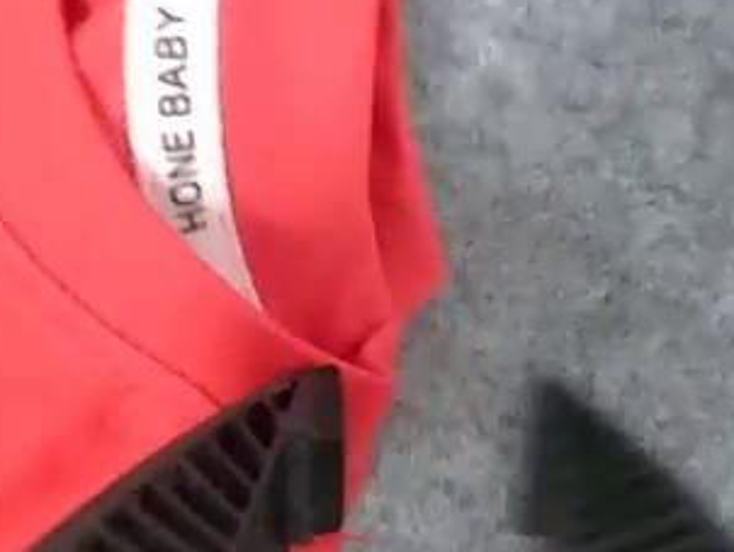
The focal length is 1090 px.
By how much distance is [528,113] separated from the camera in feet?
0.525

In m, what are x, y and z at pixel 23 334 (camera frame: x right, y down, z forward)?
(-0.041, 0.007, 0.134)

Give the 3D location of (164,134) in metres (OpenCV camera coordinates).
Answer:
(-0.025, -0.017, 0.134)

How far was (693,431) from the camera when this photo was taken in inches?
6.67

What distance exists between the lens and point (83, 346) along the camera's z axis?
13.5 cm

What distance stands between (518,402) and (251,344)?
4.7 cm

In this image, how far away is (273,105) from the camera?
13.5 cm

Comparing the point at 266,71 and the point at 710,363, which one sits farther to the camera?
the point at 710,363

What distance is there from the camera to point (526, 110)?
0.160 meters

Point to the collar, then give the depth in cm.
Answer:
(15,159), 13.2 cm

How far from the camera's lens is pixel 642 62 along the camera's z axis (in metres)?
0.162

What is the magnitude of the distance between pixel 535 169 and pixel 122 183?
0.202 feet

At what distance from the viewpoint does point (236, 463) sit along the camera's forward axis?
117 mm

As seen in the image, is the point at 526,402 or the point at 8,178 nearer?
the point at 8,178

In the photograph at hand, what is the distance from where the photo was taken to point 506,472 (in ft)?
0.541

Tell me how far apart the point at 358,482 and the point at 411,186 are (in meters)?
0.042

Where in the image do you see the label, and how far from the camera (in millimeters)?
[178, 52], 134 millimeters

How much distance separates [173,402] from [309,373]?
1.9 centimetres
